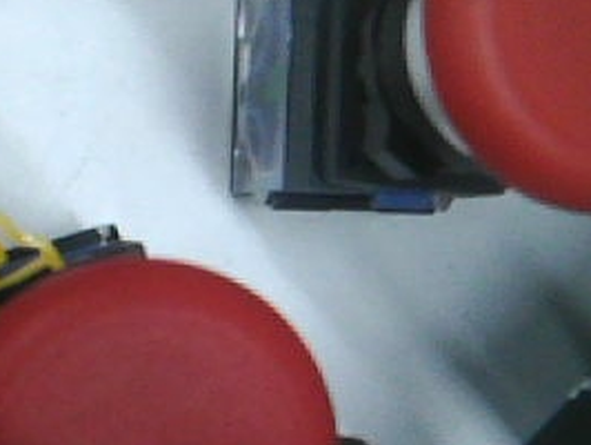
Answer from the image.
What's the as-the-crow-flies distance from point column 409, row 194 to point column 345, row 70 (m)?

0.020

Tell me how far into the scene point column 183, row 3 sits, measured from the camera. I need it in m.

0.175

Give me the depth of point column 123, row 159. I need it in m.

0.172

